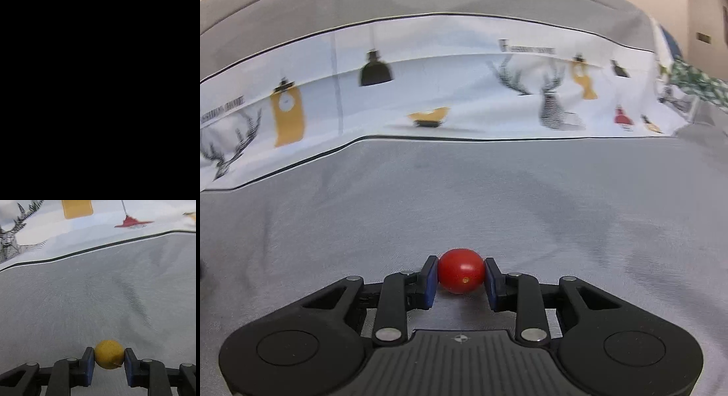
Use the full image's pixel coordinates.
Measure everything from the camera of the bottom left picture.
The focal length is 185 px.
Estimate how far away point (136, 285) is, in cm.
25.7
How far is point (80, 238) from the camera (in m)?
0.30
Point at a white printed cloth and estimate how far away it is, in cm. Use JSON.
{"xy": [105, 216], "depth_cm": 34.1}
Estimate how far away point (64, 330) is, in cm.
22.3
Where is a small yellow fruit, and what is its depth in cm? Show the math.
Location: (109, 354)
Opposite edges: (109, 339), (109, 369)
Size in the image = 369 - 339 = 30 px
True size ≈ 2.3 cm
Distance = focal length * true size / size in the image = 185 * 2.3 / 30 = 14.2 cm
